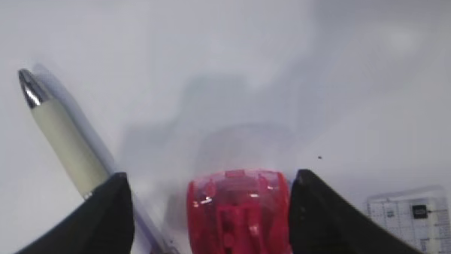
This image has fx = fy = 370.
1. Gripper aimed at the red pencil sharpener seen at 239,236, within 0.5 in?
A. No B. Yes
A.
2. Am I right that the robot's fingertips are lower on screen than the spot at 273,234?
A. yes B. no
B.
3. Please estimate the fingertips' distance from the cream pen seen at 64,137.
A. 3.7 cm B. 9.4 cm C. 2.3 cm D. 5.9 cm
D.
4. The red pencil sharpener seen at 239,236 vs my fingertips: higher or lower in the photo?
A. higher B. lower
B.
